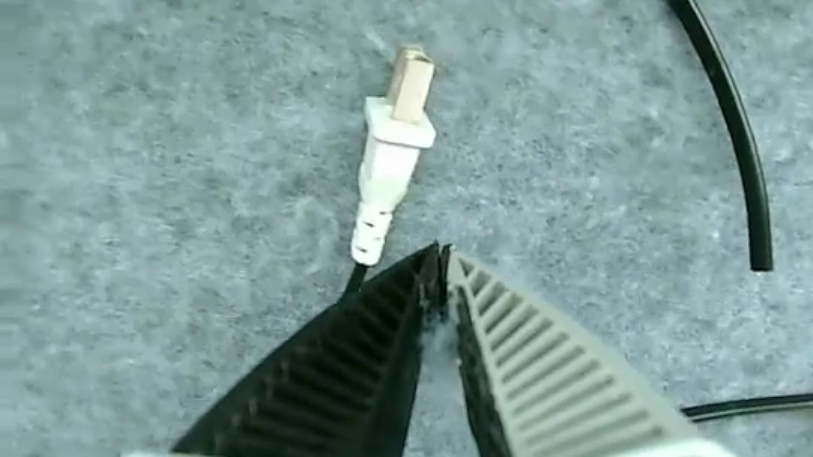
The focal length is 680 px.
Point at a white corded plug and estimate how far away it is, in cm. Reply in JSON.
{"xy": [401, 133], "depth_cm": 15.0}
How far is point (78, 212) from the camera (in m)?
0.17
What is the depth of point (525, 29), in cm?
16.7
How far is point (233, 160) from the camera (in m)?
0.17
